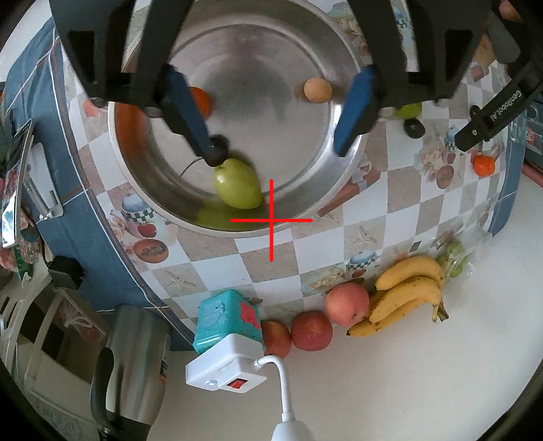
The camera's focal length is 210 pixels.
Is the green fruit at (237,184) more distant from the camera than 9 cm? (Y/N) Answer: Y
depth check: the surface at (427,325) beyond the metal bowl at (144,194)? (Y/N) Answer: Y
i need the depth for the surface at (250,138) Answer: The surface at (250,138) sits about 18.9 cm away.
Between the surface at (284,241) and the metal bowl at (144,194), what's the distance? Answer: Just about 16.3 cm.
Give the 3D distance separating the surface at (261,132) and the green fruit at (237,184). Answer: That's roughly 5.6 cm.
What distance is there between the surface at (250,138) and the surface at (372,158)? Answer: Around 13.8 cm, point to point.
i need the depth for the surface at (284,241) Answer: About 24.7 cm.
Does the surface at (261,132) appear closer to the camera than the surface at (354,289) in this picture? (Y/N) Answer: Y
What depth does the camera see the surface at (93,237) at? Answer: It's about 20.9 cm away.
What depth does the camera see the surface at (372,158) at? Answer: That's 21.4 cm.
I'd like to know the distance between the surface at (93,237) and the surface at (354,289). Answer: That's roughly 38.6 cm.
